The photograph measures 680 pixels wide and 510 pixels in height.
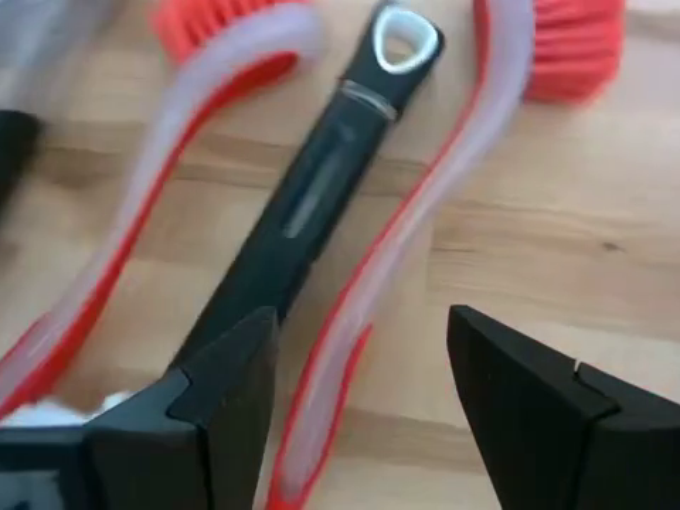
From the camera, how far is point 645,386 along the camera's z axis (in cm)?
17.6

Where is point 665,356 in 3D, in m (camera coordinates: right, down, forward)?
(0.124, 0.039, 0.177)

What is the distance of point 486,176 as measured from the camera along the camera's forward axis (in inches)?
7.35

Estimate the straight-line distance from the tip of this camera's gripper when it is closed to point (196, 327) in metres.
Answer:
0.084

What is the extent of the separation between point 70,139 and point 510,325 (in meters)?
0.200

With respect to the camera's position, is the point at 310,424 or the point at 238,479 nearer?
the point at 238,479

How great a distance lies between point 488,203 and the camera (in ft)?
0.609

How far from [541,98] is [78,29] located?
20.1 centimetres

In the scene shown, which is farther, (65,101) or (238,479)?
(65,101)

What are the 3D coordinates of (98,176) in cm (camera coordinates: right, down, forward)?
(-10.4, -3.4, 19.4)

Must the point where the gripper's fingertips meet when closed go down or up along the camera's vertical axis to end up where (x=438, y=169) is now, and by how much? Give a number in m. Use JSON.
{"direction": "up", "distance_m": 0.053}

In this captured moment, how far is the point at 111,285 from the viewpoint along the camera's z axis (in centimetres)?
18.8

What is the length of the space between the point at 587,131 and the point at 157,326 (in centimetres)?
19.1

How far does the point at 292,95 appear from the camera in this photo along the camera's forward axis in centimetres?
19.4

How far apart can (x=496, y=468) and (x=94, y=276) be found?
0.551ft

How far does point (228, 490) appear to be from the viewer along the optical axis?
0.069 metres

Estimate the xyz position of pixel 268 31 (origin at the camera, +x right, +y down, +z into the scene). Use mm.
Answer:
(-29, -89, 183)

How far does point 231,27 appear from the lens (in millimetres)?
183

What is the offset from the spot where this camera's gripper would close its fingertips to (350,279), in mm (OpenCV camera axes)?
(-4, -9, 76)

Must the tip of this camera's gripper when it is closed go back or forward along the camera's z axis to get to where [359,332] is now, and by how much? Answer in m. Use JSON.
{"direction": "forward", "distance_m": 0.070}

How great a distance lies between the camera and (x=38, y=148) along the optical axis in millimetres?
196

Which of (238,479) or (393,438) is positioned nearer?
(238,479)

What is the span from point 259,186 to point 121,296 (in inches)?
2.90

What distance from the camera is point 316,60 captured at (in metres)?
0.195

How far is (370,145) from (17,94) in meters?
0.157
